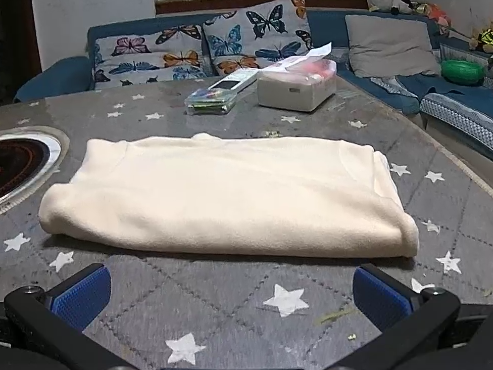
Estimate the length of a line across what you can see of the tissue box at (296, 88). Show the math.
Real size: about 6.8 cm
Edges: (296, 62), (296, 110)
Apparent size = 110 - 62 = 48 px
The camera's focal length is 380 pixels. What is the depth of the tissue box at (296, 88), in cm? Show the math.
Depth = focal length * real size / apparent size = 380 * 6.8 / 48 = 53.8 cm
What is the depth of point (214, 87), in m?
0.626
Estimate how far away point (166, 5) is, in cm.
225.8
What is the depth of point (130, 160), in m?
0.356
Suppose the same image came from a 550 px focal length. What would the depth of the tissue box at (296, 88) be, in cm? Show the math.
Depth = focal length * real size / apparent size = 550 * 6.8 / 48 = 77.9 cm
